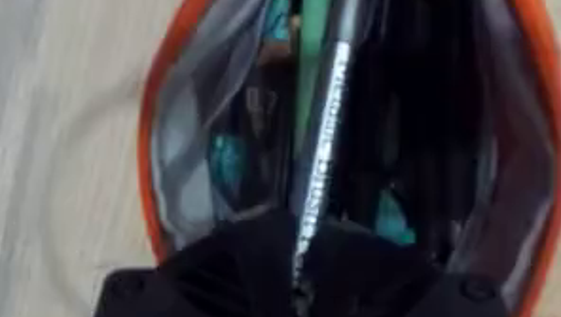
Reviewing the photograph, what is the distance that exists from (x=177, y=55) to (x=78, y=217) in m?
0.122

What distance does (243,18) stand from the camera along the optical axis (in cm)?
21.9

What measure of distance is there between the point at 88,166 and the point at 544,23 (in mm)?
194

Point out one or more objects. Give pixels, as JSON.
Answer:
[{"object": "silver-grey pen", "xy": [319, 122]}]

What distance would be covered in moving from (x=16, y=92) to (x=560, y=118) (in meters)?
0.213

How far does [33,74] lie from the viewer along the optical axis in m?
0.286

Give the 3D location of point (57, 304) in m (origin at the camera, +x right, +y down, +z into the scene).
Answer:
(-0.099, 0.065, 0.309)

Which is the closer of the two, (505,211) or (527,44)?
(527,44)

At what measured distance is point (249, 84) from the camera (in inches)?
9.84

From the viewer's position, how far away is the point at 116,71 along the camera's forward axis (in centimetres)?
28.4

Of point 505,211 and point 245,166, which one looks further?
point 245,166

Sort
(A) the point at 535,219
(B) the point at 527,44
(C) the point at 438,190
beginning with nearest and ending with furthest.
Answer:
1. (B) the point at 527,44
2. (A) the point at 535,219
3. (C) the point at 438,190

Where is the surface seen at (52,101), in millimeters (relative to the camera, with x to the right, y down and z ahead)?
(-94, -23, 288)

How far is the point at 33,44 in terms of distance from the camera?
0.283 metres

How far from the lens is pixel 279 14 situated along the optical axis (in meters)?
0.240

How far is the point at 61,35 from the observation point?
28.2 cm

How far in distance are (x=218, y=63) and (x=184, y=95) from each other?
0.016 m

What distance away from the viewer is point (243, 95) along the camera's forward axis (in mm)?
252
